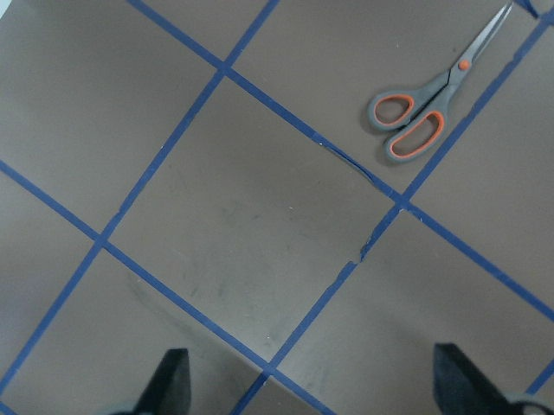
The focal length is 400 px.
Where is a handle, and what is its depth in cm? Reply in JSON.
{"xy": [437, 108], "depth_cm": 41.8}
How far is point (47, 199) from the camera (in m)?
0.46
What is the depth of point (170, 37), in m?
0.44
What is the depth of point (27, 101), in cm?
45.1
